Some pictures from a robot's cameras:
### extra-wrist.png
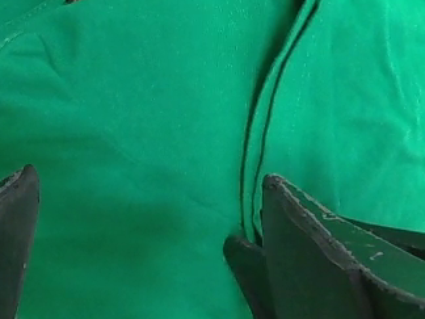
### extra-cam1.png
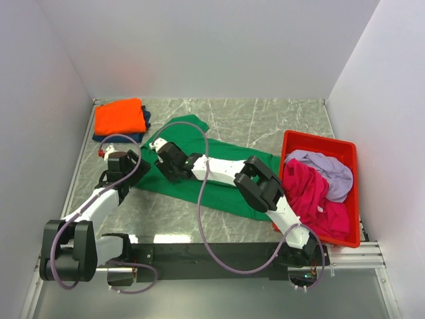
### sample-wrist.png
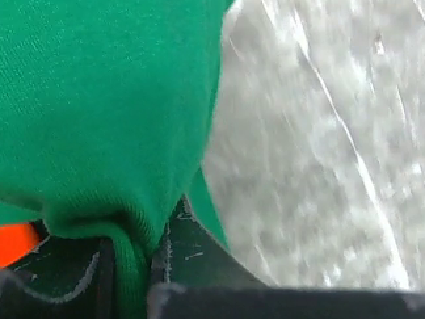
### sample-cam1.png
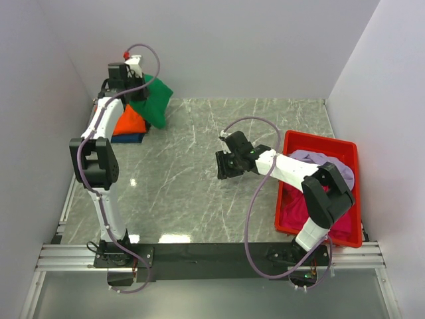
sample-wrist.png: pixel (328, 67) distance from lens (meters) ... 0.37
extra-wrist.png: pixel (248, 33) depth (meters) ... 0.22
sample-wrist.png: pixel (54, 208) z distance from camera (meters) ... 0.11
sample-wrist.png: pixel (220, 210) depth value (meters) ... 0.34
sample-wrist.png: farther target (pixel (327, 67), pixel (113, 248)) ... pixel (327, 67)
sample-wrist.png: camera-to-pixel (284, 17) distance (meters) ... 0.37
